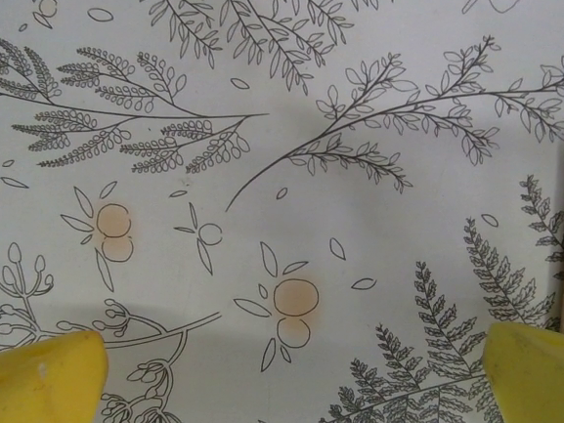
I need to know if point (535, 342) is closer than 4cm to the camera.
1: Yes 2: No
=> 2
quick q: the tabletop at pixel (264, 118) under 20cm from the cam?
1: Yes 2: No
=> 1
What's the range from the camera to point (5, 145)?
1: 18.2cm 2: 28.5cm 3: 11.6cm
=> 3
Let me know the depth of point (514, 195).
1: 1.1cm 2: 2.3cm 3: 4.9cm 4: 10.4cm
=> 4
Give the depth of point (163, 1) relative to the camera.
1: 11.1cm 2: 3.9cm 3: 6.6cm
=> 1
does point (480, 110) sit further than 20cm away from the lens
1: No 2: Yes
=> 1
